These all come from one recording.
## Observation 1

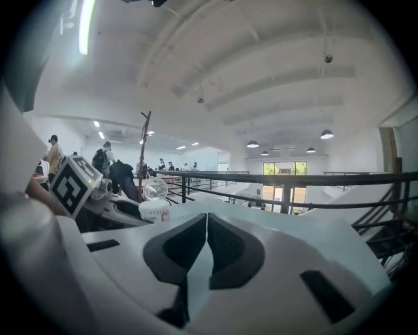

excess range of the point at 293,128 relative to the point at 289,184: 11 ft
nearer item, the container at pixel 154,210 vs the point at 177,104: the container at pixel 154,210
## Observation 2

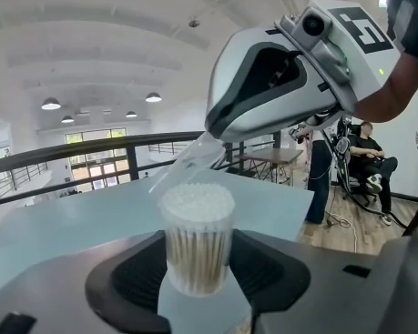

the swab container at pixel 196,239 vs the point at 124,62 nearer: the swab container at pixel 196,239
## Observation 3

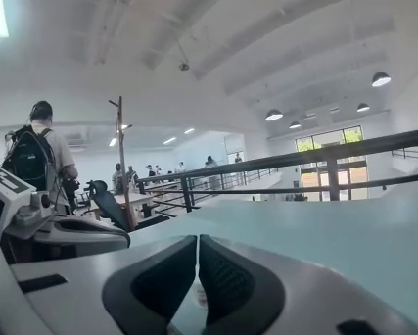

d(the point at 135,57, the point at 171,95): 5 ft
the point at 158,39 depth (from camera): 8 ft
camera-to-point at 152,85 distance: 11 ft
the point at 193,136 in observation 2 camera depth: 4 ft
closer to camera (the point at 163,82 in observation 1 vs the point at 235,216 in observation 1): the point at 235,216 in observation 1
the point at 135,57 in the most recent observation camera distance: 9 ft
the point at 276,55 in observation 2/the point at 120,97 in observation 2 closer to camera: the point at 276,55 in observation 2
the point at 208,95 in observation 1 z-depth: 10 ft
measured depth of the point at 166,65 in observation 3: 11 ft
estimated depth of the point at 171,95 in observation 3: 13 ft
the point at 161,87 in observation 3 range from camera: 12 ft
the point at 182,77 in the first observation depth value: 8 ft
